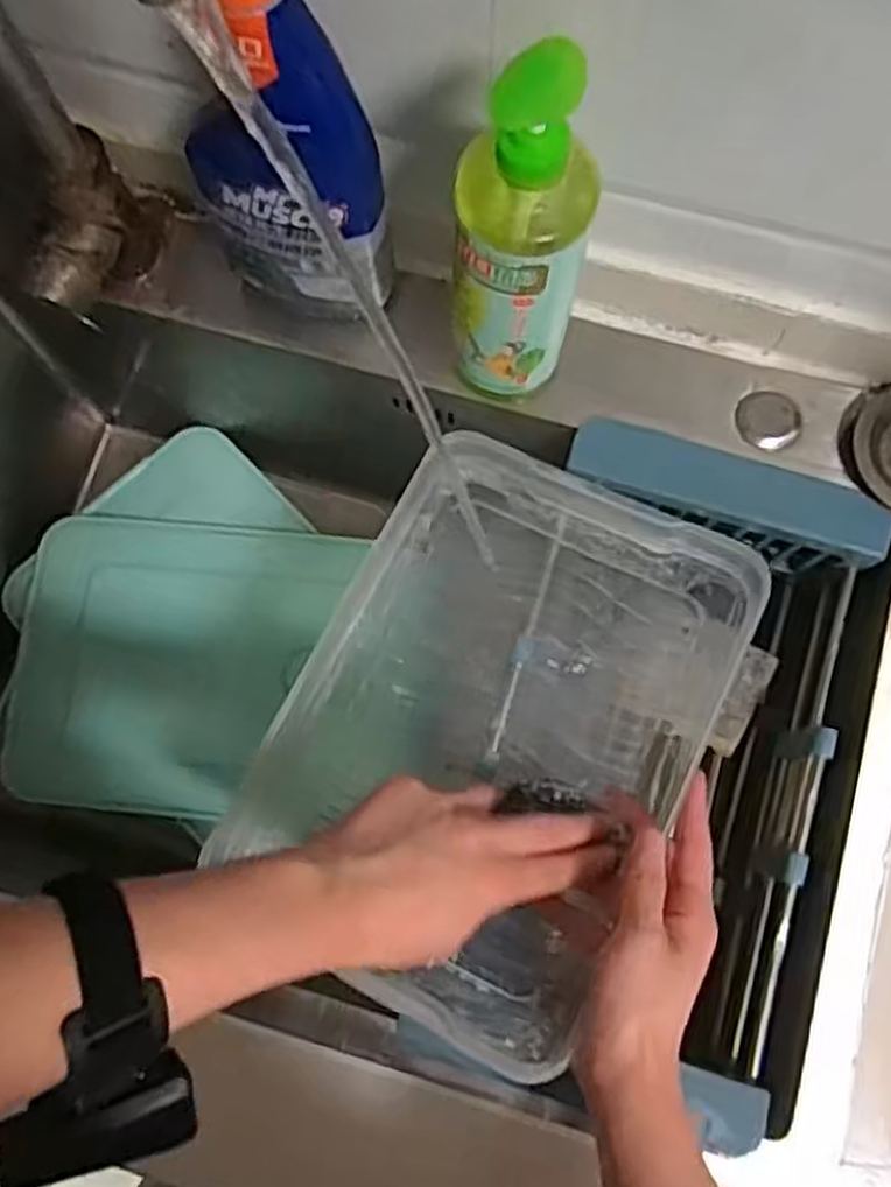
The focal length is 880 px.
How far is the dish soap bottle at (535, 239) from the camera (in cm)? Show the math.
Edges: (530, 45), (521, 398)
True size: about 17.3 cm
Size in pixels = sqrt((530 - 521)^2 + (398 - 45)^2) = 353 px
Depth = focal length * true size / size in pixels = 880 * 17.3 / 353 = 43.1 cm
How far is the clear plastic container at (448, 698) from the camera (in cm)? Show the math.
Edges: (592, 484), (366, 997)
True size: about 32.9 cm
Size in pixels = sqrt((592 - 366)^2 + (997 - 484)^2) = 561 px
Depth = focal length * true size / size in pixels = 880 * 32.9 / 561 = 51.6 cm
